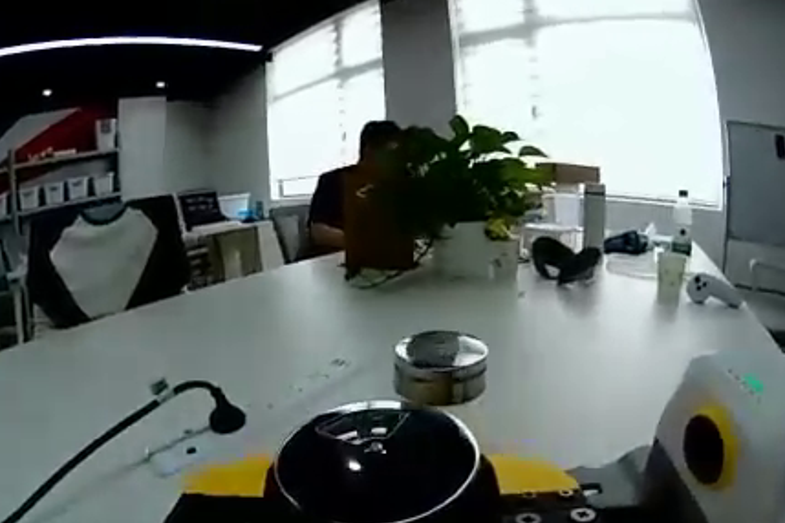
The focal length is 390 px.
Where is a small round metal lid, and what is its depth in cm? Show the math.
Position in the image: (438, 352)
Opposite edges: (396, 347), (485, 358)
Span in pixels = sqrt((485 - 396)^2 + (358 - 347)^2) = 90 px
True span: about 5.2 cm
Distance = focal length * true span / span in pixels = 390 * 5.2 / 90 = 22.5 cm
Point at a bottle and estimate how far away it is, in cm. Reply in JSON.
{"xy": [683, 211], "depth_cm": 82.3}
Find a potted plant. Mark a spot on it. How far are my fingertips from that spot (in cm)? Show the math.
Where the fingertips would meet: at (377, 439), depth: about 12.4 cm
Potted plant: at (454, 191), depth: about 80.8 cm
Forward = object depth - fingertip depth = 80.8 - 12.4 = 68.4 cm
Right of the fingertips: about 15.4 cm
Down from the fingertips: about -26.7 cm
Straight-line distance = sqrt(forward^2 + right^2 + down^2) = sqrt(68.4^2 + 15.4^2 + (-26.7)^2) = 75.0 cm
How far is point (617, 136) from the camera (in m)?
1.850
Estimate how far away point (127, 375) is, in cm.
44.4
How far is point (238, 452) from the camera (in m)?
0.307
